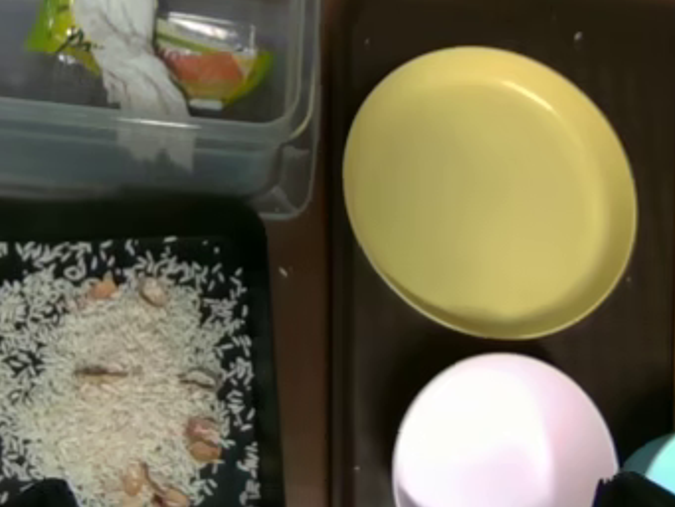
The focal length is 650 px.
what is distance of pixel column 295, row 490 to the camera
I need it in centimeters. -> approximately 33.3 centimeters
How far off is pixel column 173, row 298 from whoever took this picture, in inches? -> approximately 13.7 inches
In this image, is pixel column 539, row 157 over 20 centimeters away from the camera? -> yes
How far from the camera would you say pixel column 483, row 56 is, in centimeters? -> approximately 40.9 centimeters
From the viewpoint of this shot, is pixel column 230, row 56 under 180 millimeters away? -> no
